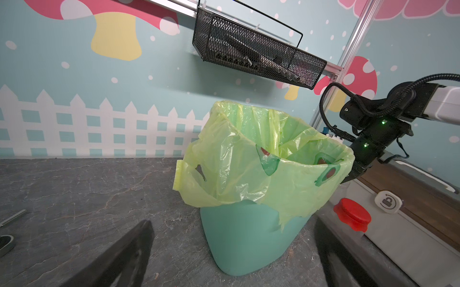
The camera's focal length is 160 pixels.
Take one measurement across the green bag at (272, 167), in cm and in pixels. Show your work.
Physical span: about 23.5 cm
Opposite edges: (188, 146), (338, 185)
Apparent span = sqrt((338 - 188)^2 + (185 - 146)^2) = 155 px
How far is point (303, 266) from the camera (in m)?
0.36
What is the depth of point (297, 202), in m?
0.22
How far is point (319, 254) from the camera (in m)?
0.09
